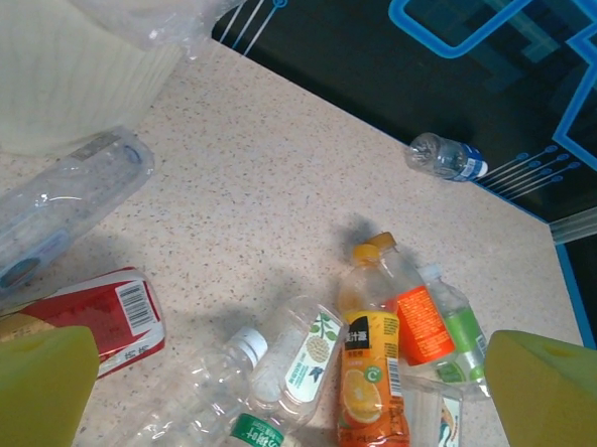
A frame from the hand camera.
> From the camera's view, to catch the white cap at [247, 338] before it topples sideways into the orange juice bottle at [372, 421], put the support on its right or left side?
right
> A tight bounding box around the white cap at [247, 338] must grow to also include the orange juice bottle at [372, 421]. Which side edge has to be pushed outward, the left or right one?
right
